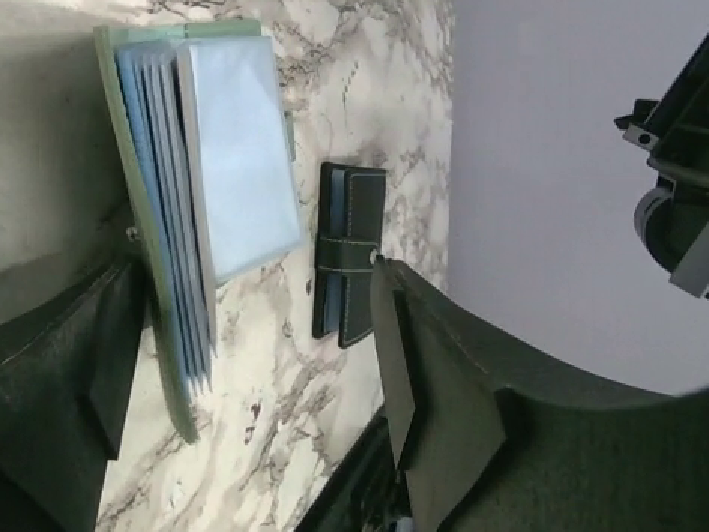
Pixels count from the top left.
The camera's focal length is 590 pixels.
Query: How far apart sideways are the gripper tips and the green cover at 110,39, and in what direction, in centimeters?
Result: Left by 3.9 centimeters.
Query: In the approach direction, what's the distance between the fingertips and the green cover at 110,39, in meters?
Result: Roughly 0.049 meters.
